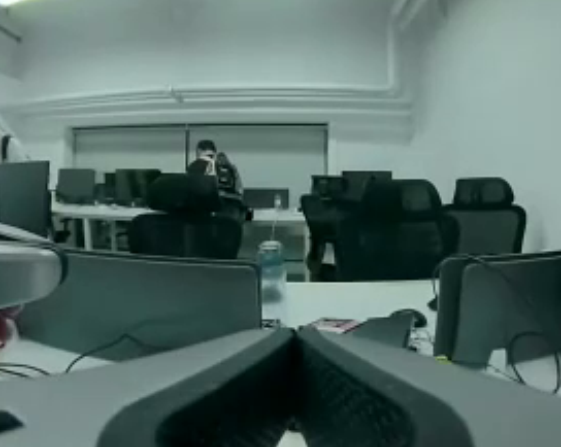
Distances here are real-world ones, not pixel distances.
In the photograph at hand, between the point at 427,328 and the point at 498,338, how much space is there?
257 millimetres

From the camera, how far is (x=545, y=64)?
120.9 cm

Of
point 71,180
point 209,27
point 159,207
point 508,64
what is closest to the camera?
point 159,207

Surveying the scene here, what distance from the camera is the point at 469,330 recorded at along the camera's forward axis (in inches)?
22.40

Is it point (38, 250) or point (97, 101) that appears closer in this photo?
point (38, 250)

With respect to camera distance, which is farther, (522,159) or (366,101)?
(366,101)

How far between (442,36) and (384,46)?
69.0cm

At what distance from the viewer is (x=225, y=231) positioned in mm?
1317

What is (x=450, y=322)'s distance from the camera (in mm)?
595

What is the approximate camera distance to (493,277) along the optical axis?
0.54 meters

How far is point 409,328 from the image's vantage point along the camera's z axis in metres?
0.66

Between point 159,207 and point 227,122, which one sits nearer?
point 159,207

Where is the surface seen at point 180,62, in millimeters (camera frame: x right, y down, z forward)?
(-1142, -1746, 3092)

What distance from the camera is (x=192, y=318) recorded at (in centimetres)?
61.6

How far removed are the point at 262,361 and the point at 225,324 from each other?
551mm

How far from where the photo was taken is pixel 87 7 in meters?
2.98

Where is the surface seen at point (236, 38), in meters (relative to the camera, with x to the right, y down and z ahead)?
(-0.517, -1.999, 3.003)

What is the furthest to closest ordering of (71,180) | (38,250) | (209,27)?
(71,180), (209,27), (38,250)

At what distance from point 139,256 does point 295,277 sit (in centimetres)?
287.6

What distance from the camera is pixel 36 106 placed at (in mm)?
3165

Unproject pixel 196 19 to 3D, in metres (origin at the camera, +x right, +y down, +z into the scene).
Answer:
(-0.986, -2.251, 2.990)

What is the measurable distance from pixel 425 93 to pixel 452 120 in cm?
68.7

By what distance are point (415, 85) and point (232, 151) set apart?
2.33 m
